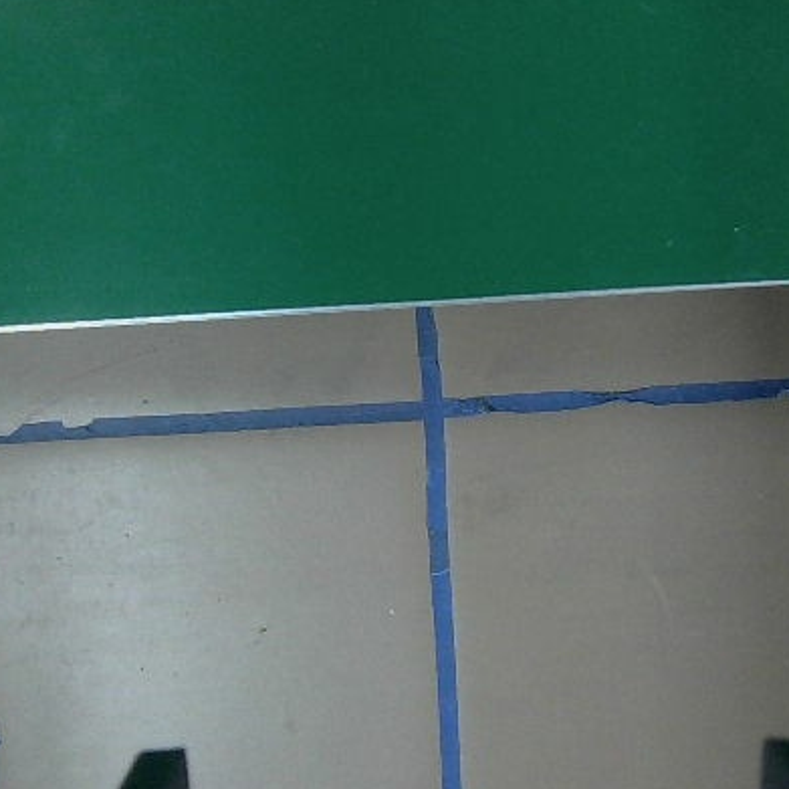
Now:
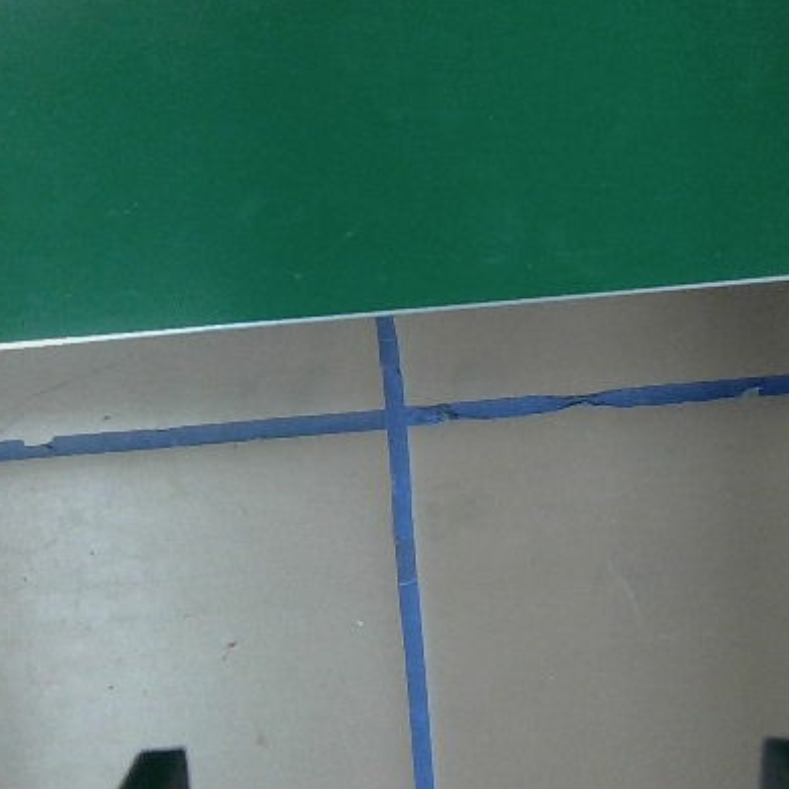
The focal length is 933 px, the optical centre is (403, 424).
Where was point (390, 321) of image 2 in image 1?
[429, 313]
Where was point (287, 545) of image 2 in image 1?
[321, 533]
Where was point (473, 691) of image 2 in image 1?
[501, 682]
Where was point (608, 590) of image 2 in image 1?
[638, 585]
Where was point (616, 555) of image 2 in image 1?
[647, 551]
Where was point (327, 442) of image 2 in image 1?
[364, 432]
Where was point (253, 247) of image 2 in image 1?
[302, 234]
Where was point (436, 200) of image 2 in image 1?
[485, 193]
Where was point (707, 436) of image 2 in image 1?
[741, 436]
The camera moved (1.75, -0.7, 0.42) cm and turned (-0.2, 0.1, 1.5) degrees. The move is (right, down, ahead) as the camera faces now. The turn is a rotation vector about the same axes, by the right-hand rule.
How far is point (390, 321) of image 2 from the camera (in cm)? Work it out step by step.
Match in image 1: (429, 313)
Lens distortion: small
Without the rotation = (429, 313) rotated by (0.2, -0.1, -1.5) degrees = (424, 309)
Disparity in x = 424 - 390 = 34 px
Pixels from centre = 424 - 403 = 21 px
Depth = (focal length * move right - pixels from centre * move ahead) / disparity = (933 * 1.75 - 21 * 0.42) / 34 = (1632.75 - 8.82) / 34 = 1623.93 / 34 = 47.8 cm
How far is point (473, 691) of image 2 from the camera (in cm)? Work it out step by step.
Match in image 1: (501, 682)
Lens distortion: small
Without the rotation = (501, 682) rotated by (0.2, -0.1, -1.5) degrees = (506, 676)
Disparity in x = 506 - 473 = 33 px
Pixels from centre = 506 - 403 = 103 px
Depth = (focal length * move right - pixels from centre * move ahead) / disparity = (933 * 1.75 - 103 * 0.42) / 33 = (1632.75 - 43.26) / 33 = 1589.49 / 33 = 48.2 cm
